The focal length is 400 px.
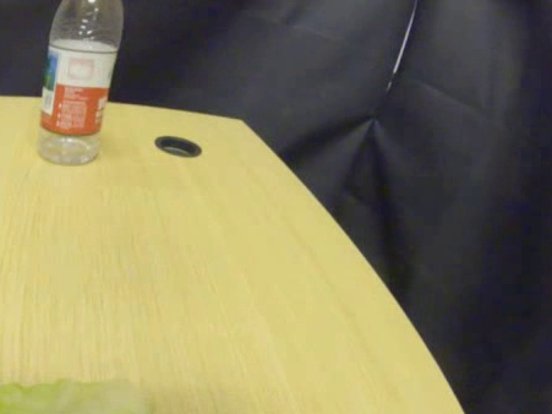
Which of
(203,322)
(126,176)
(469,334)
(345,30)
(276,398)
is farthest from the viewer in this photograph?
(345,30)

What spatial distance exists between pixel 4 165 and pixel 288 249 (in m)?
0.284

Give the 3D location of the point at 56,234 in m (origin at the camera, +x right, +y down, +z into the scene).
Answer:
(-0.159, 0.021, 0.257)

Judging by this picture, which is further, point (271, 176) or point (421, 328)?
point (421, 328)

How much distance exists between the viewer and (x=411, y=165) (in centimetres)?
77.3

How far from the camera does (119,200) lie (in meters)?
0.326

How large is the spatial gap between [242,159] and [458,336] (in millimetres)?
557

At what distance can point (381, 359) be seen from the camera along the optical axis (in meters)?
0.276

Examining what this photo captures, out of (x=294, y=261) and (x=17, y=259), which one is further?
(x=294, y=261)

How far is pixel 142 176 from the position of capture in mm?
374

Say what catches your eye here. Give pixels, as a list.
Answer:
- clear water bottle [80, 64]

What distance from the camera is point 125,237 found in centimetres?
28.5

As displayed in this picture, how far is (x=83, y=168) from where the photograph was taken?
0.353 m

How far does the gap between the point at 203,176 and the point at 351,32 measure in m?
0.545

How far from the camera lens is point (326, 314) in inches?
11.65

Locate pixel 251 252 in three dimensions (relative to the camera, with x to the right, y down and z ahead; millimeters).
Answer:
(-20, 44, 329)

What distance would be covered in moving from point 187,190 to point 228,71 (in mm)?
436

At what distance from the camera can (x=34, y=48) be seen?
1.728ft
